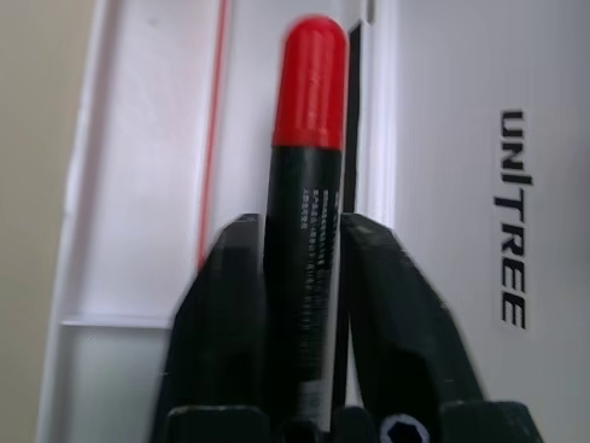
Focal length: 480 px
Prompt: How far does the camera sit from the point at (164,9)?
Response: 15.0 cm

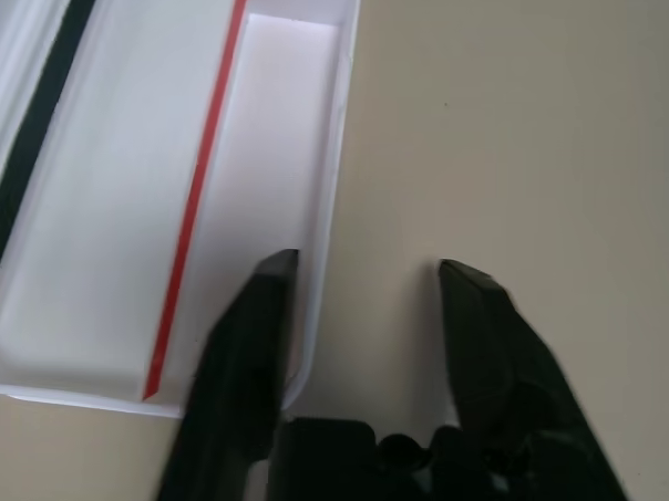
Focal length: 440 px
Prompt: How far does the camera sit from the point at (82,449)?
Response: 10.7 cm

